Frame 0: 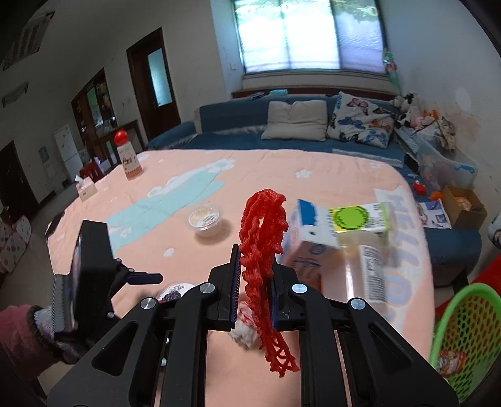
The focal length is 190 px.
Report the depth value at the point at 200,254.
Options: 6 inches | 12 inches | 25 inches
12 inches

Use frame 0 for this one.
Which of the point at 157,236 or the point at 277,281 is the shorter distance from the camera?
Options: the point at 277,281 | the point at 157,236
the point at 277,281

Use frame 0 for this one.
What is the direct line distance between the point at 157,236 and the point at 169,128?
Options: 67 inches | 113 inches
113 inches

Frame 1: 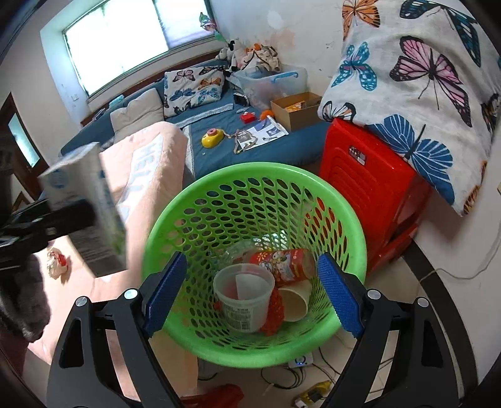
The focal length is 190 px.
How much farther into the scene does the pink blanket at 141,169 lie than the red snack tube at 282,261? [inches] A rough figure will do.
2 inches

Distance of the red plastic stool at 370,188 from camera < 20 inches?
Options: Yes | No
Yes

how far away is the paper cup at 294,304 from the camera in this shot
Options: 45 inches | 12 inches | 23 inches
12 inches

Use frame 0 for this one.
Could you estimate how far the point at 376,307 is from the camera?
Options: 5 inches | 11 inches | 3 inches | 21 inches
5 inches

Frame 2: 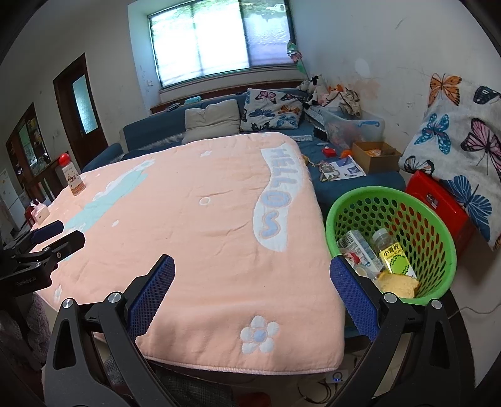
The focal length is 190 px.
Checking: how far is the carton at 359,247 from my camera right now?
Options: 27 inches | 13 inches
13 inches

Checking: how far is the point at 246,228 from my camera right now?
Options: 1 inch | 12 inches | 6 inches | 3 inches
12 inches

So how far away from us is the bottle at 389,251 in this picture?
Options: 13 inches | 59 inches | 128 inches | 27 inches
13 inches

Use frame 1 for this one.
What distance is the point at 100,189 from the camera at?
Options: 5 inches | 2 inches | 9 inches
5 inches

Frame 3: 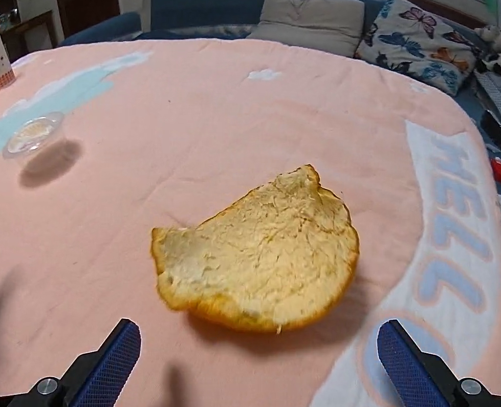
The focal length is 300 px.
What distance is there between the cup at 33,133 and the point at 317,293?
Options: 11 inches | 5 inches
11 inches

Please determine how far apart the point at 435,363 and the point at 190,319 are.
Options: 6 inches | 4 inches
4 inches

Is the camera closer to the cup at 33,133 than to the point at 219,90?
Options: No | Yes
Yes

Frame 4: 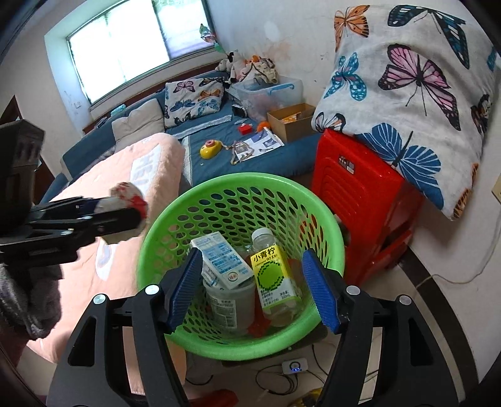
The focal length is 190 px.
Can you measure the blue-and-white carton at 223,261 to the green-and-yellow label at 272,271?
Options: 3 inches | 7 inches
3 inches

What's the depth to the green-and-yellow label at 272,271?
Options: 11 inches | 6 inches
11 inches

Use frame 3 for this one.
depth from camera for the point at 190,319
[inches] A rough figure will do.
6 inches

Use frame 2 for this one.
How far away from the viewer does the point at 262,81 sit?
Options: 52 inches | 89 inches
89 inches

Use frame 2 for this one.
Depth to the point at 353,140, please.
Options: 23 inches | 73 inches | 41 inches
41 inches

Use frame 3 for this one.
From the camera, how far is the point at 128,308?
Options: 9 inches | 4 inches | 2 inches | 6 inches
6 inches

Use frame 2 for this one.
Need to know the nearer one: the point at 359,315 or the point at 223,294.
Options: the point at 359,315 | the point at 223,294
the point at 359,315

